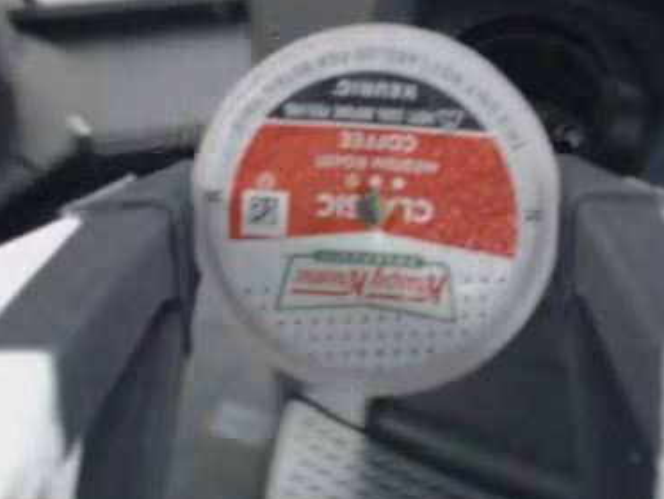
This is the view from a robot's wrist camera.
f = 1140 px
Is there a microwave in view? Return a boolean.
False

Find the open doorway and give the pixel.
Open doorway not found

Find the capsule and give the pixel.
column 376, row 202

